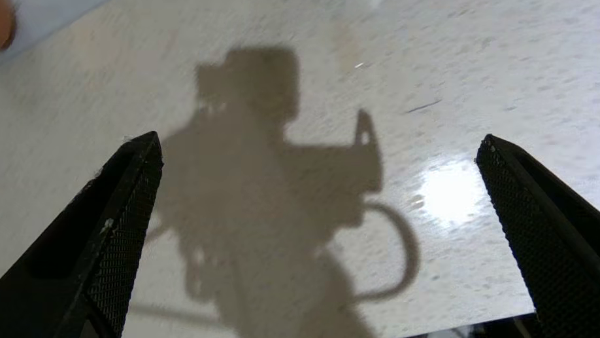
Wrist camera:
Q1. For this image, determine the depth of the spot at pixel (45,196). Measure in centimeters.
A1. Looks like 33.5 centimeters.

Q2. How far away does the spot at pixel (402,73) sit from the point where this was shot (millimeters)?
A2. Looks like 292 millimeters.

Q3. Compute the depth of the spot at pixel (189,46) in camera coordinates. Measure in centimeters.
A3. Close to 31.2 centimeters.

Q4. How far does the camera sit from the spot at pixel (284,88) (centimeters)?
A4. Estimated at 30.4 centimeters.

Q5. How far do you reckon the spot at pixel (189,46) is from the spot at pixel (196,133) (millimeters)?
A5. Approximately 65 millimeters.

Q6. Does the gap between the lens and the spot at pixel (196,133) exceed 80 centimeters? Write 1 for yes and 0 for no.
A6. 0

